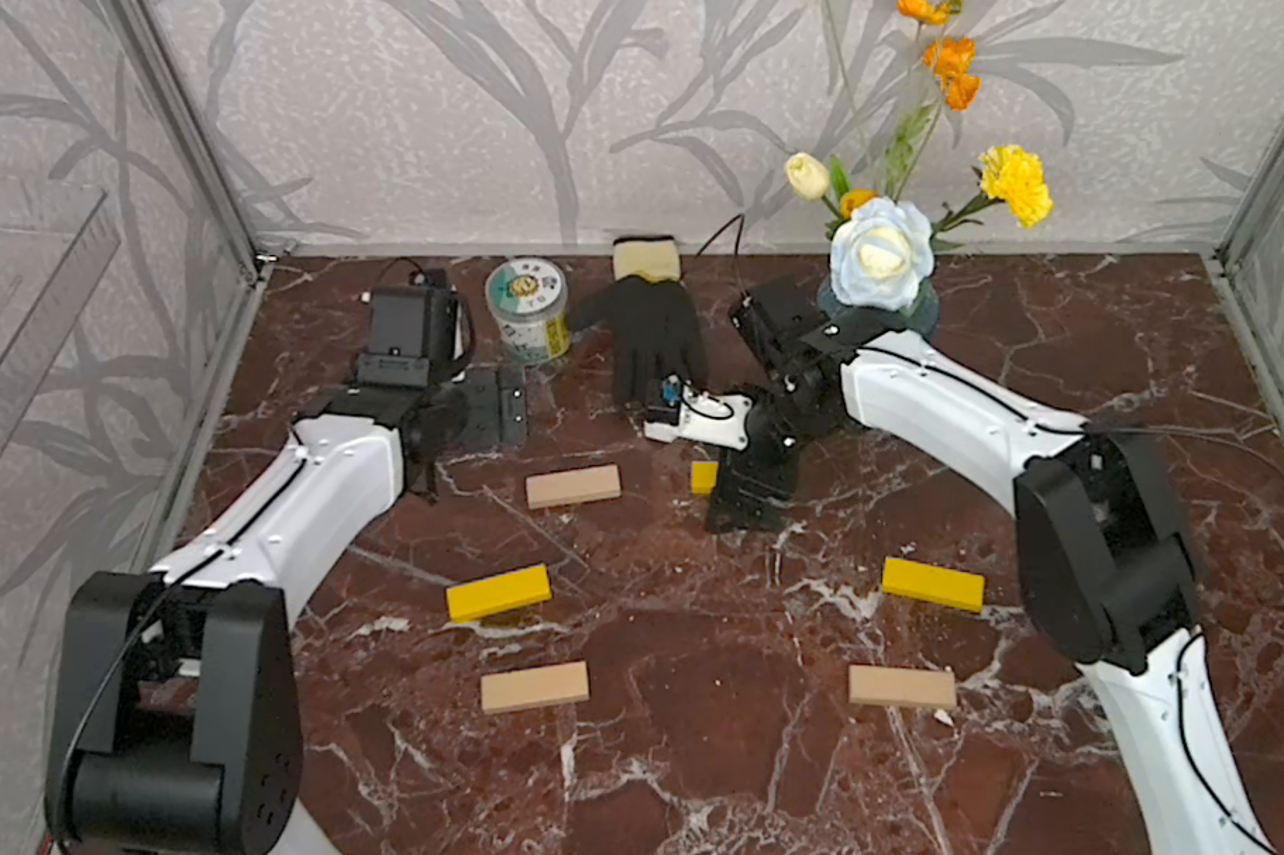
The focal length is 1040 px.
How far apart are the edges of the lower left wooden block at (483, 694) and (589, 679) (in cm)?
9.2
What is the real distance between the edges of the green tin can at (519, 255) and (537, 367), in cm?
12.1
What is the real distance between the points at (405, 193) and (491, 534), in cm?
43.9
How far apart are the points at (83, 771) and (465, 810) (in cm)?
42.8
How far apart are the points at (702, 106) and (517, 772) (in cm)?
68.5
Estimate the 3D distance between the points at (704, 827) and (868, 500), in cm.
34.3
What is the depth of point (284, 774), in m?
0.49
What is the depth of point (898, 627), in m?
0.94
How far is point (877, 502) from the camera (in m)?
1.02
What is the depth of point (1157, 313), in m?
1.19
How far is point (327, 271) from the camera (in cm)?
122.8
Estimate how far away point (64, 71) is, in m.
0.93
